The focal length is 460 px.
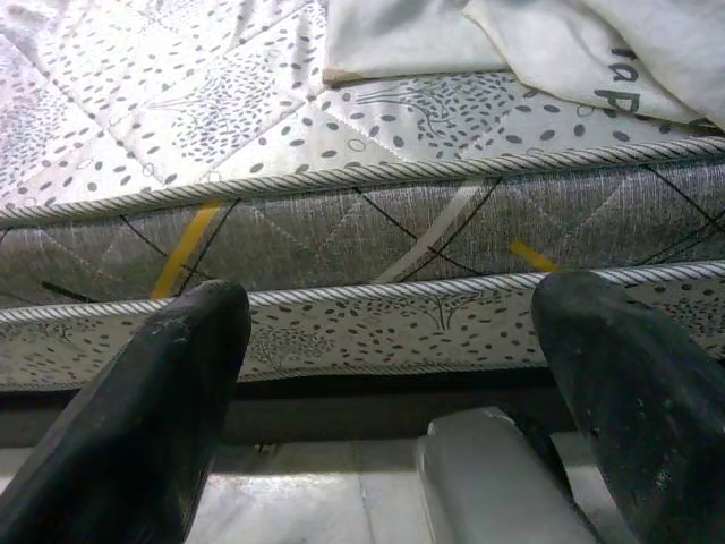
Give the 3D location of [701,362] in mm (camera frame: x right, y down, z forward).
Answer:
(45, 12, 62)

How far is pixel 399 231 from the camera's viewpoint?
24.6 cm

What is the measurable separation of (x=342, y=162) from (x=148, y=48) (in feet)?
0.735

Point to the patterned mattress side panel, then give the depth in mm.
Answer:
(341, 238), 252 mm

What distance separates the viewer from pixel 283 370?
379 mm

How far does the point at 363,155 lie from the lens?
0.249m

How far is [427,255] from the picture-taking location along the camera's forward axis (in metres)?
0.252

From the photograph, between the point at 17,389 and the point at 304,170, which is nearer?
the point at 304,170

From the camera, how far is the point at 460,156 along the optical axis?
0.782 feet

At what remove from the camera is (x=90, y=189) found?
0.275 m

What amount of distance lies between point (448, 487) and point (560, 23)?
243 mm

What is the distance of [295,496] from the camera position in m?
0.539

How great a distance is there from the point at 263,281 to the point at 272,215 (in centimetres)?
4.5

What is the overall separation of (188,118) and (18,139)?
0.426ft

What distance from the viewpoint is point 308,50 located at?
31.6 centimetres

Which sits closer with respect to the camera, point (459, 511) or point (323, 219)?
point (459, 511)

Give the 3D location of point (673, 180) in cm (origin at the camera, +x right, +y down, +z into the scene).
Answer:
(14.7, -4.4, 21.8)

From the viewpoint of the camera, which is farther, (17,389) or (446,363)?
(17,389)
